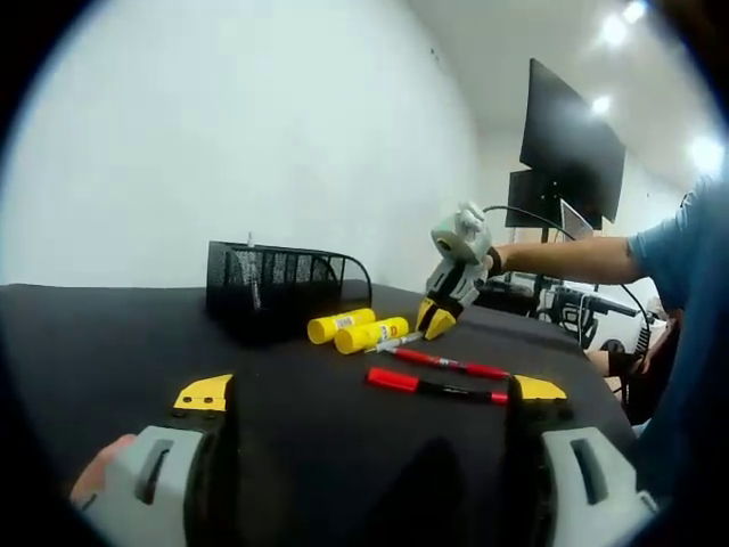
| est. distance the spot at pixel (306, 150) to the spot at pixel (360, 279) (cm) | 47.0 |
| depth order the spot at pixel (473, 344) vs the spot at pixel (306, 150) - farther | spot at pixel (306, 150) |
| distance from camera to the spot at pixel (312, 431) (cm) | 12.5 |
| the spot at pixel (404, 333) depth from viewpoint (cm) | 32.0 |
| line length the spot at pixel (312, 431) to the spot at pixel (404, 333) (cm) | 21.3 |
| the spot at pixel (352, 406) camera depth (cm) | 16.1 |
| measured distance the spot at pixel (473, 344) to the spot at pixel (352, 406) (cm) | 24.4 |
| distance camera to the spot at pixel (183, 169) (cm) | 32.9 |
